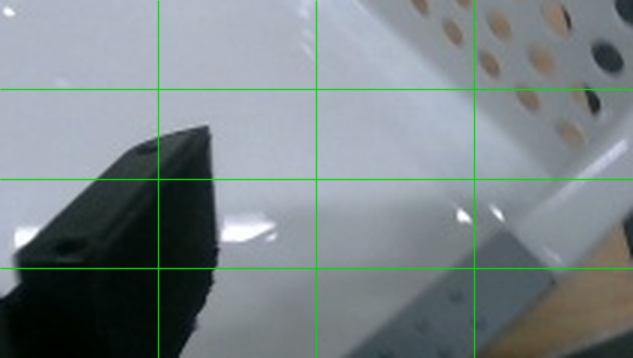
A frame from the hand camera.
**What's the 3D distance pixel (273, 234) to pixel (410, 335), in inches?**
about 4 in

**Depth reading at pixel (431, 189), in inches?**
about 8 in

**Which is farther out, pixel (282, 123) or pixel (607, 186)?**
pixel (282, 123)

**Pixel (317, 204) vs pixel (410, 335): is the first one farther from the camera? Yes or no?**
yes

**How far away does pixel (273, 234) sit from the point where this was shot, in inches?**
about 8 in

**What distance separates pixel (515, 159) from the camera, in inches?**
about 8 in

